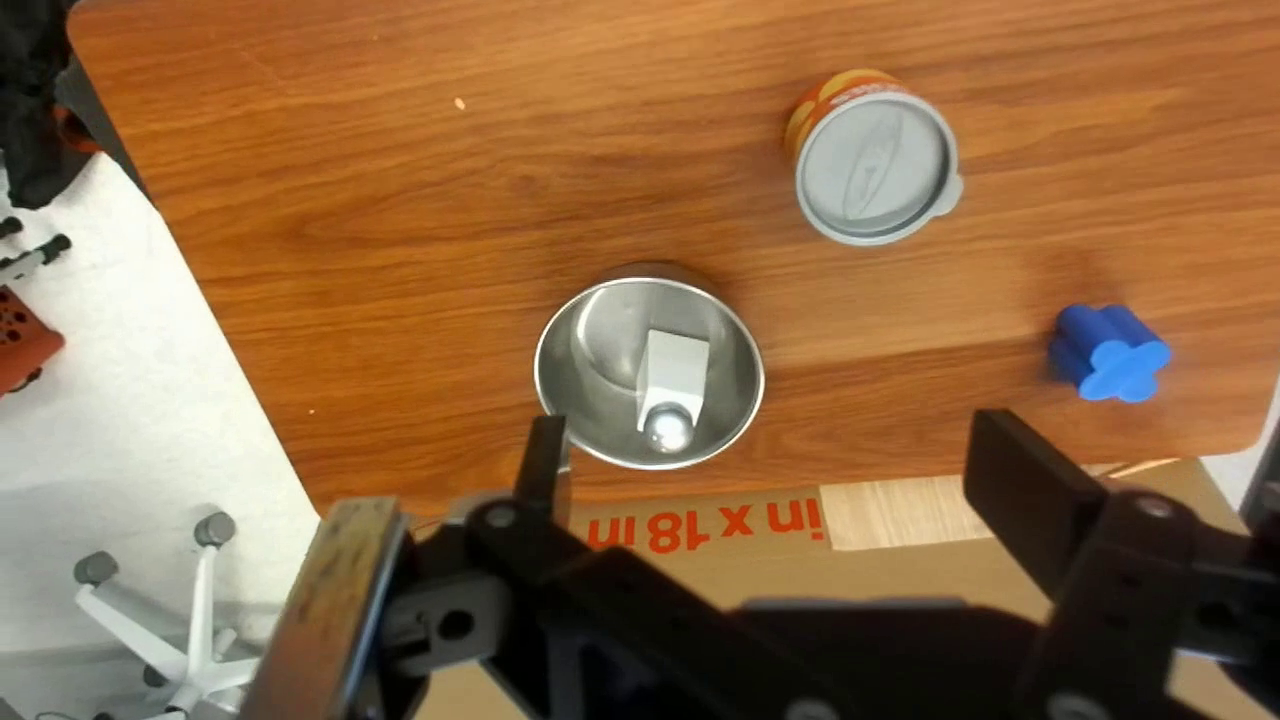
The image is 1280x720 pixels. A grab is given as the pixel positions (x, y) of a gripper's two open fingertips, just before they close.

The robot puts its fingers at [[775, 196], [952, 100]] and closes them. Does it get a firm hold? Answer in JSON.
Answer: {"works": true}

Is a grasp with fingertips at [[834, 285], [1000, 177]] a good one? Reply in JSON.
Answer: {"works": false, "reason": "slips"}

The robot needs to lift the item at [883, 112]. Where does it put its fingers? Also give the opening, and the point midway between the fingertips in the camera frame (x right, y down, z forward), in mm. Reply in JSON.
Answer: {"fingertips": [[778, 205], [949, 89]], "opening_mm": 87, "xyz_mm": [99, -97, 336]}

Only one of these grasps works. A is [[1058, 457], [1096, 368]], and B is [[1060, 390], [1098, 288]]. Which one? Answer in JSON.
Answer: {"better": "B", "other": "finger_hits_object"}

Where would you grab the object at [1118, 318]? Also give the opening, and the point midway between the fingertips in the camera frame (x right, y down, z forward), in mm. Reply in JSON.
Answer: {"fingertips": [[1025, 340], [1175, 330]], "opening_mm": 73, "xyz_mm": [238, -15, 384]}

